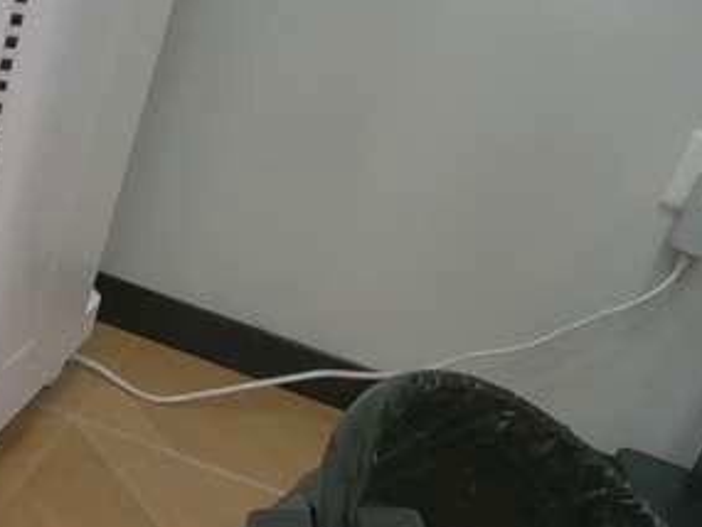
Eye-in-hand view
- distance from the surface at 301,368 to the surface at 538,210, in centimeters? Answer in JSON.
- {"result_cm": 32.2}
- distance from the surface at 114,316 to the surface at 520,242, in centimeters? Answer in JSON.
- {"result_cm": 47.7}
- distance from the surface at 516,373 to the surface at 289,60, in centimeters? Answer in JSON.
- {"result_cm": 43.5}
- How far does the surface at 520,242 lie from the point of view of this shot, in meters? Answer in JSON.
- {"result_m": 1.087}
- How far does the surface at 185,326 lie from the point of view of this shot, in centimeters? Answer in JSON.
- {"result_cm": 113.4}
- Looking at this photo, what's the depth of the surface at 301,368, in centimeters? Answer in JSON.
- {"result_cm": 113.4}
